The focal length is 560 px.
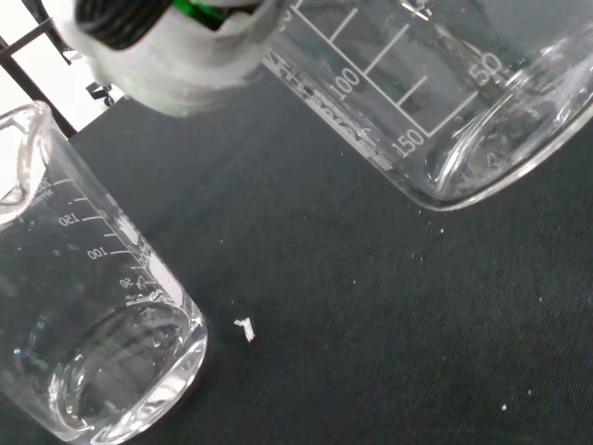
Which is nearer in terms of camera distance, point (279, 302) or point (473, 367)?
point (473, 367)

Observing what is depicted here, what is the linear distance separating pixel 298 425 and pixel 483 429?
52 mm

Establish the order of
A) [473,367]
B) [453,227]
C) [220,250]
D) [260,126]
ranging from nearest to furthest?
[473,367], [453,227], [220,250], [260,126]

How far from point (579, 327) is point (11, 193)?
152 millimetres

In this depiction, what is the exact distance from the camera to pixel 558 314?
0.521 ft

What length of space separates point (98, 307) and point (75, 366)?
2.2 centimetres

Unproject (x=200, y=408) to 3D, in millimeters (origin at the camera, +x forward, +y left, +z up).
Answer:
(187, 32, -61)

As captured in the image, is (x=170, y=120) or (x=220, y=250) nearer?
(x=220, y=250)

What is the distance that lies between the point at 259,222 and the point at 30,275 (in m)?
0.116

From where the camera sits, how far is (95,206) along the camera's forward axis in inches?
6.95

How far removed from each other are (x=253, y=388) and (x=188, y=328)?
1.39 inches

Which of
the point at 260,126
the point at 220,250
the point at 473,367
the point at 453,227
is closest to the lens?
the point at 473,367

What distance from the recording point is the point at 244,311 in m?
0.218

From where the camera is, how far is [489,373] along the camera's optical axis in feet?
0.501

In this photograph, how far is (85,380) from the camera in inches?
7.48

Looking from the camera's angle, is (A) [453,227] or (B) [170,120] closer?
(A) [453,227]

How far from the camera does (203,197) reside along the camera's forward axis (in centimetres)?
31.4

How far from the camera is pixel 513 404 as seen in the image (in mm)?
143

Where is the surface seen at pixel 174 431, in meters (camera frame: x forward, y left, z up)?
(0.184, 0.040, -0.067)

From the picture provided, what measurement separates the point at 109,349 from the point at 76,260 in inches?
1.38

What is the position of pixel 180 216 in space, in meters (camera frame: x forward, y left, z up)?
(0.307, 0.064, 0.004)

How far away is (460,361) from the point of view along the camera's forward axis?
160 millimetres

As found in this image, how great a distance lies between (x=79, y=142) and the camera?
50.8 cm
